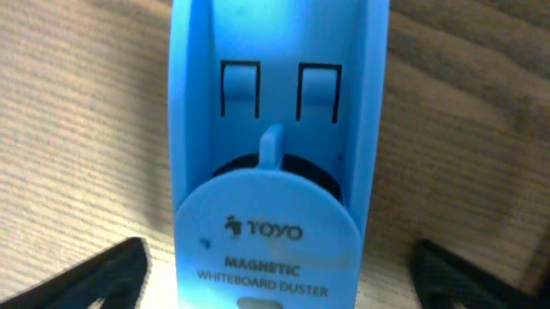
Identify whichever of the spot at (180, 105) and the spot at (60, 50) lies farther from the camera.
The spot at (60, 50)
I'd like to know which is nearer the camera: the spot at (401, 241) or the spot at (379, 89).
The spot at (379, 89)
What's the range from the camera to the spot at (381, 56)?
2.5 in
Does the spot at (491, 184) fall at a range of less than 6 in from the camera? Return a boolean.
True
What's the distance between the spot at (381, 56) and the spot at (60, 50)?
4.1 in
